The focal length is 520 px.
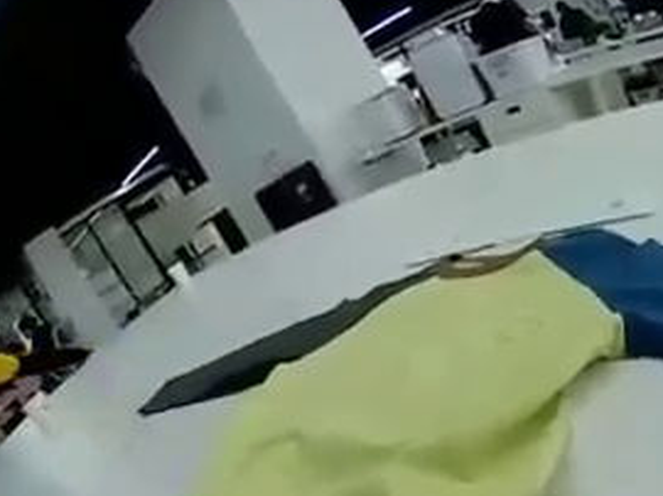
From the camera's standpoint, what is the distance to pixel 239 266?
1.401 metres

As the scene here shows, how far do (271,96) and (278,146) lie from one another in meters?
0.323

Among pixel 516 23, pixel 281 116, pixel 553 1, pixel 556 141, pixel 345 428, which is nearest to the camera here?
pixel 345 428

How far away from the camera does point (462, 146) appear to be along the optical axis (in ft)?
10.084

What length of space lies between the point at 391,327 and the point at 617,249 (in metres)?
0.192

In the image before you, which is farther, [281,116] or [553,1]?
[553,1]

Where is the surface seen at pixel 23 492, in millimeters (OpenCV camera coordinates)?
(-557, 383, 717)

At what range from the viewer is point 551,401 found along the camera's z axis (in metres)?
0.249

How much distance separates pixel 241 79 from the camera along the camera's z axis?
125.59 inches

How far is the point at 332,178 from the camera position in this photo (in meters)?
3.085

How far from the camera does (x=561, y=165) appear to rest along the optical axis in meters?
0.693

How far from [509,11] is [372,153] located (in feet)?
7.600

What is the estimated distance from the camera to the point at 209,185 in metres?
3.792

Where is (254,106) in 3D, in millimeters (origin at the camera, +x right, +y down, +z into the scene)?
(-498, -918, 3220)

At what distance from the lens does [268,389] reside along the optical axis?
44.5 centimetres

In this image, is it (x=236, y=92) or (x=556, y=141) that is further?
(x=236, y=92)

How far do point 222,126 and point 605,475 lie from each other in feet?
11.497
